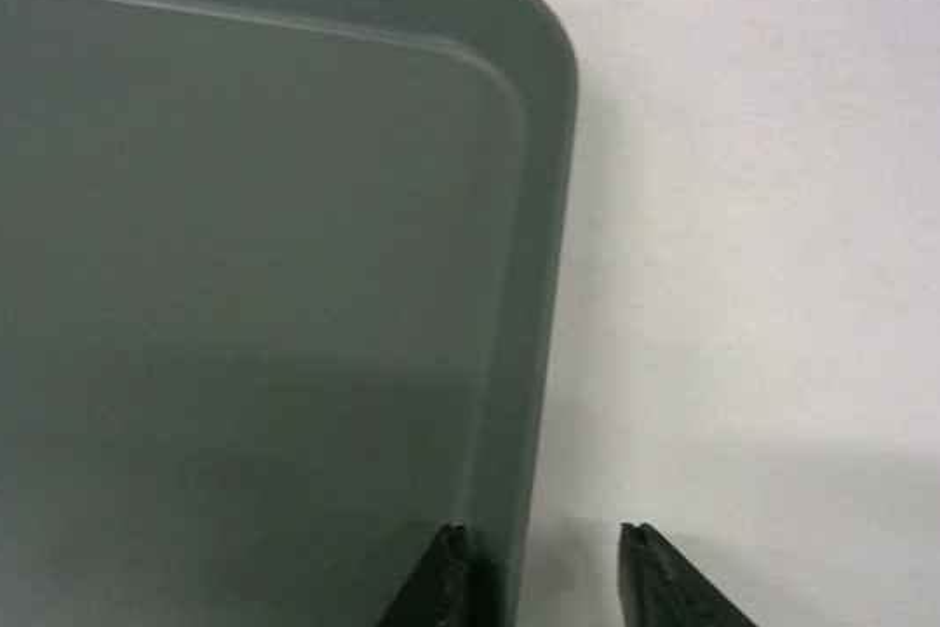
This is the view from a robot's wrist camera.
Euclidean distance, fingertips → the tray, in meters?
roughly 0.081 m
